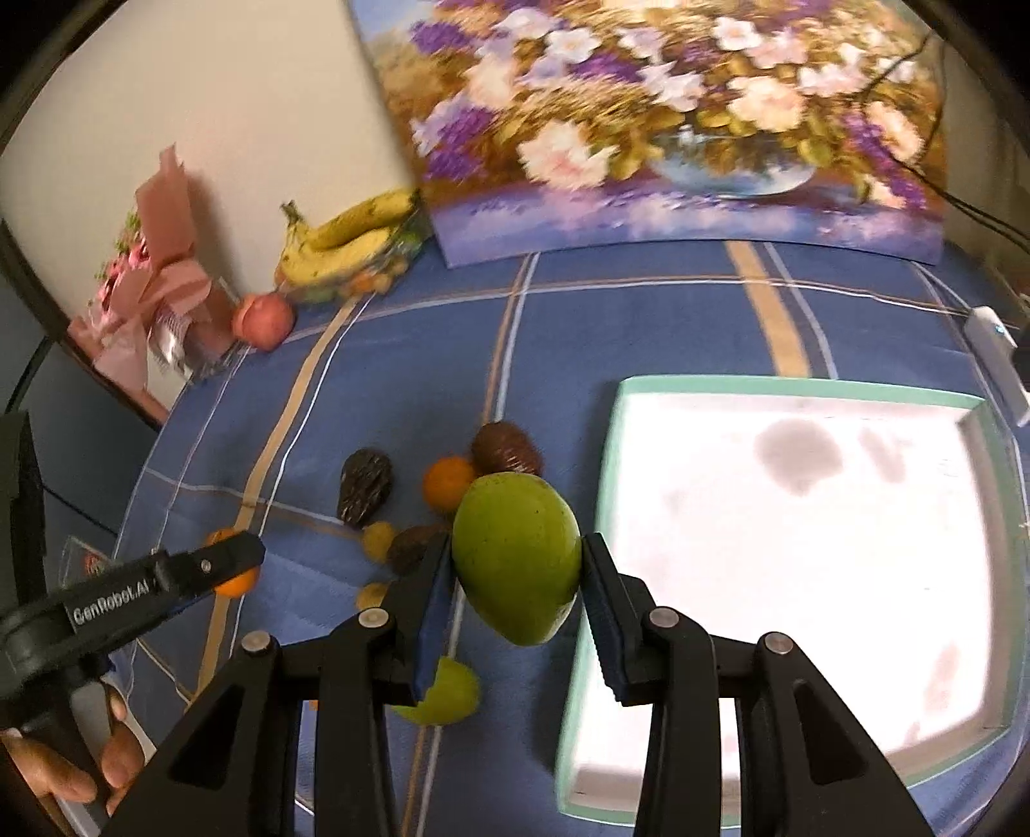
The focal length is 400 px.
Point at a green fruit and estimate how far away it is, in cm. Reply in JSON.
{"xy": [516, 533], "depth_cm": 10.2}
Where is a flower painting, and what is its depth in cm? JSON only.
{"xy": [548, 123], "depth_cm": 26.5}
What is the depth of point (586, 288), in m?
0.31
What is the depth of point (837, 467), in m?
0.17
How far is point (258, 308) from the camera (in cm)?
41.8
